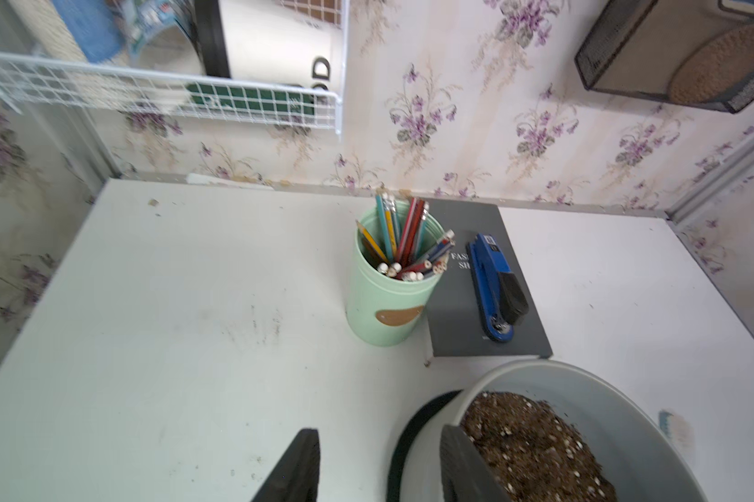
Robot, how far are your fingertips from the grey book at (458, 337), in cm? Close to 32.3 cm.
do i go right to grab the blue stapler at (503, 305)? Yes.
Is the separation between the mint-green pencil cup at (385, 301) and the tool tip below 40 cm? Yes.
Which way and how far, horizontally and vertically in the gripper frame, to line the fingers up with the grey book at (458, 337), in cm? The in-plane displacement from the gripper axis to the grey book at (458, 337) amounts to 10.0 cm right and 16.7 cm down.
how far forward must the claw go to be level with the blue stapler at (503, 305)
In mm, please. Approximately 261 mm.
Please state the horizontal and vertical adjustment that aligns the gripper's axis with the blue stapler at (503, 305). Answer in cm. The gripper should go 15.3 cm right and 12.3 cm down.
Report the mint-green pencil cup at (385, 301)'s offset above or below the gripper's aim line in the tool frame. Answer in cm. You'd move 8.8 cm down.
